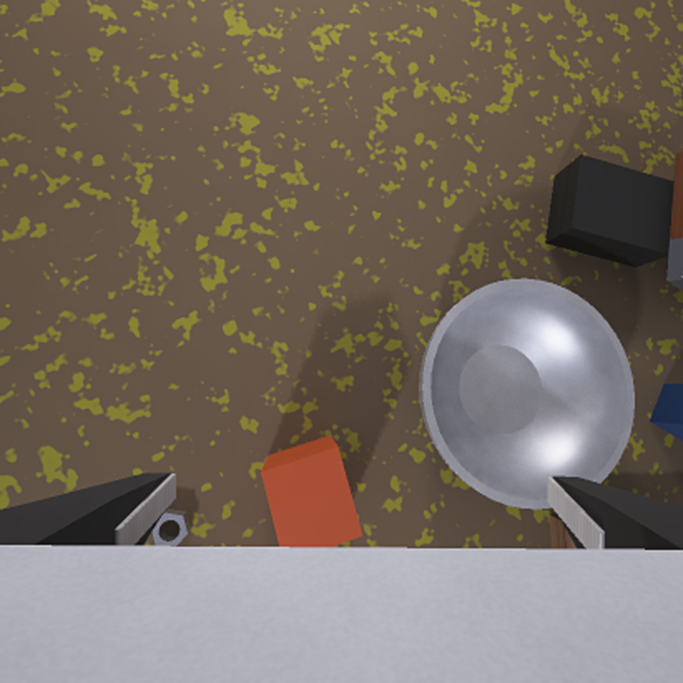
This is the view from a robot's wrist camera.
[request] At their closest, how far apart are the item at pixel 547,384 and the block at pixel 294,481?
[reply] about 4.7 centimetres
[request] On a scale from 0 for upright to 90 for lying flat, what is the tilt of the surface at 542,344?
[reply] about 55°
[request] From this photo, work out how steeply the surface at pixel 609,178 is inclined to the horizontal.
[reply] about 0°
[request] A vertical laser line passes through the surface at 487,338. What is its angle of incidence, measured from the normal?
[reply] about 30°
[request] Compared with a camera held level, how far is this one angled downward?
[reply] about 82°
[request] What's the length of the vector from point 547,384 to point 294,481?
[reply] about 16.7 centimetres
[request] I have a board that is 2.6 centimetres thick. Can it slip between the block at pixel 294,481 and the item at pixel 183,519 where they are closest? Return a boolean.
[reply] true
